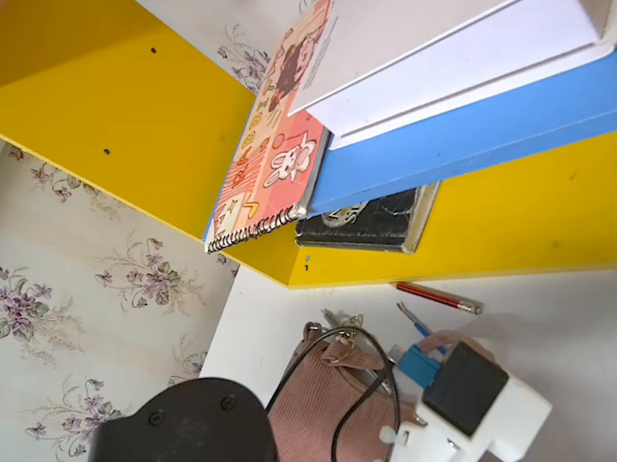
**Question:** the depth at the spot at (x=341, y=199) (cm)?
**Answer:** 34.8

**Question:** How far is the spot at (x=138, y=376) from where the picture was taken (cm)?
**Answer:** 76.4

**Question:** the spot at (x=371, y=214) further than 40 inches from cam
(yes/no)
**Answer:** no

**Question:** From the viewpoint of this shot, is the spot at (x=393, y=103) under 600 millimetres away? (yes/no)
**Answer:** yes

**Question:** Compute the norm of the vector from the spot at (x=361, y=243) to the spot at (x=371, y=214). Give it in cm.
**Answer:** 3.3

